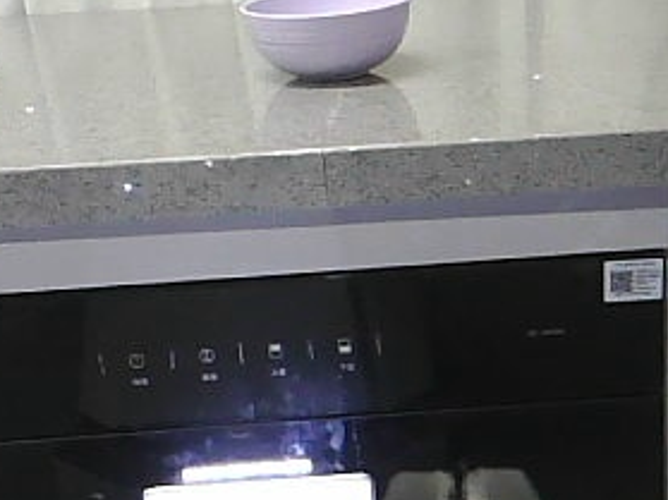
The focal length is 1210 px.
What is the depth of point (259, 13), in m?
0.957
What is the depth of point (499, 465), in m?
0.858
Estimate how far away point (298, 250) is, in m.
0.786
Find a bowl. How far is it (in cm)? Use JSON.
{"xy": [326, 32], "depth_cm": 87.8}
